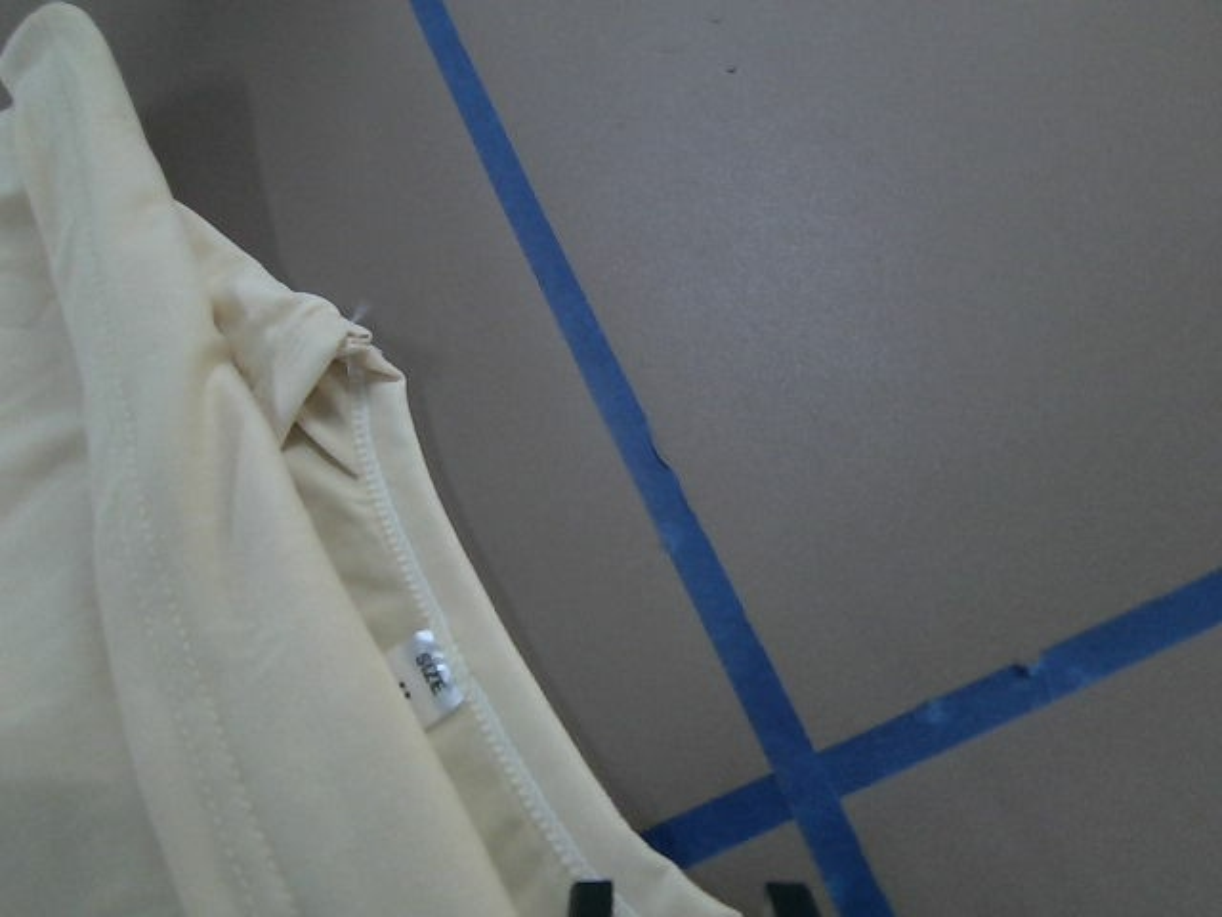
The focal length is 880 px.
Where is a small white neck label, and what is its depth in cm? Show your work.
Position in the image: (417, 660)
Opposite edges: (406, 642), (446, 716)
Size in pixels = √((446 - 406)² + (716 - 642)²) = 84 px
True size ≈ 2.0 cm
Depth = focal length · true size / size in pixels = 880 · 2.0 / 84 = 21.0 cm
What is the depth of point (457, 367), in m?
0.238
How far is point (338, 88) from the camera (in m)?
0.283
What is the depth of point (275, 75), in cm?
28.9
